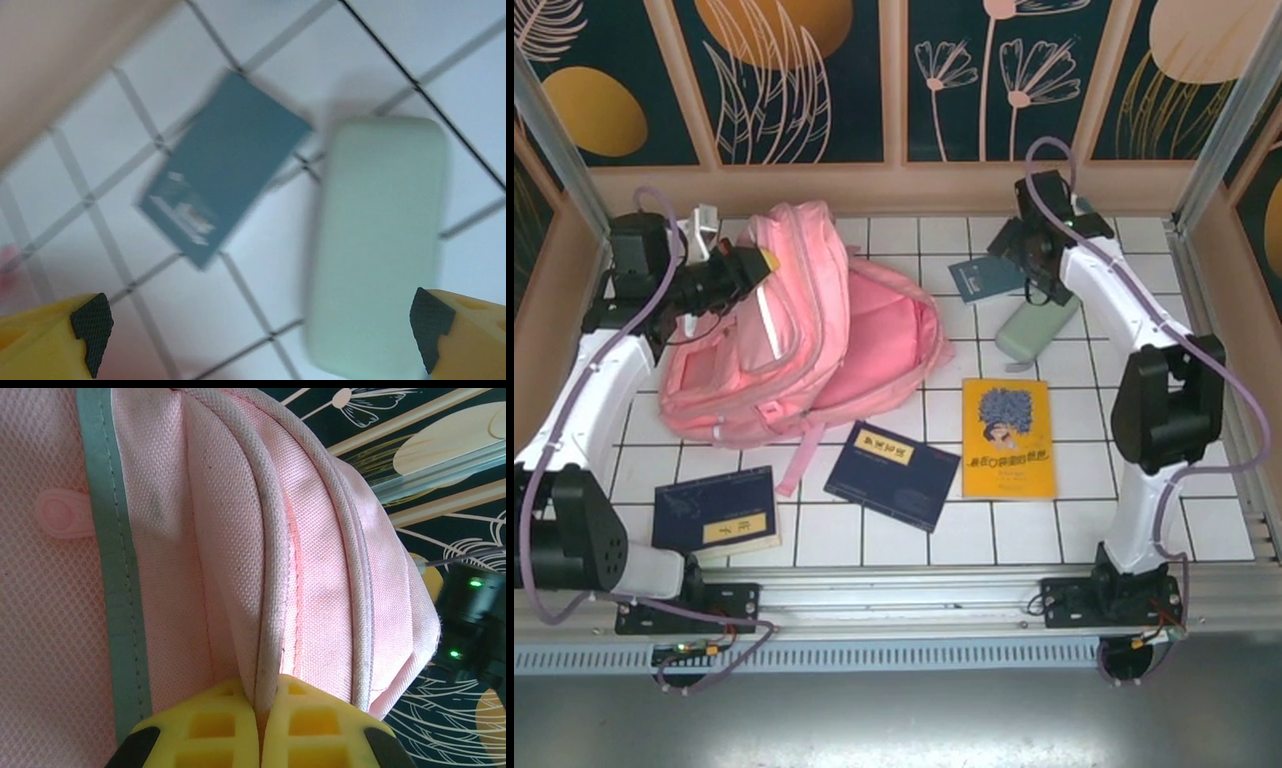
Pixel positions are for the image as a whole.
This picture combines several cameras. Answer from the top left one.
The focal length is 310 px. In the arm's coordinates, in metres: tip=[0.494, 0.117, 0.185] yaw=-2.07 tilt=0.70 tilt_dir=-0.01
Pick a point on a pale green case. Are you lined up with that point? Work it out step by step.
Pale green case: at (379, 237)
Spot straight below the gripper: (325, 269)
Offset right in the picture: about 0.034 m
Offset up in the picture: about 0.020 m
Picture right, in the arm's axes = (cos(yaw), sin(yaw)) = (cos(-2.07), sin(-2.07)) = (-0.479, -0.878)
Picture up, in the arm's axes = (-sin(yaw), cos(yaw)) = (0.878, -0.479)
Move = offset right * picture right + offset up * picture up = 0.034 * (-0.479, -0.878) + 0.020 * (0.878, -0.479) = (0.001, -0.039) m
Goal = tip + move = (0.494, 0.117) + (0.001, -0.039) = (0.495, 0.078) m
Distance to move = sqrt(0.001^2 + (-0.039)^2) = 0.039 m
Lined up (within 0.02 m)? 0.039 >= 0.02, so no
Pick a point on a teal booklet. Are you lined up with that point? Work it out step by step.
Teal booklet: at (222, 191)
Spot straight below the gripper: (325, 269)
Offset right in the picture: about -0.086 m
Offset up in the picture: about 0.059 m
Picture right, in the arm's axes = (cos(yaw), sin(yaw)) = (cos(-2.07), sin(-2.07)) = (-0.479, -0.878)
Picture up, in the arm's axes = (-sin(yaw), cos(yaw)) = (0.878, -0.479)
Move = offset right * picture right + offset up * picture up = -0.086 * (-0.479, -0.878) + 0.059 * (0.878, -0.479) = (0.093, 0.047) m
Goal = tip + move = (0.494, 0.117) + (0.093, 0.047) = (0.587, 0.164) m
Distance to move = sqrt(0.093^2 + 0.047^2) = 0.104 m
Lined up (within 0.02 m)? 0.104 >= 0.02, so no
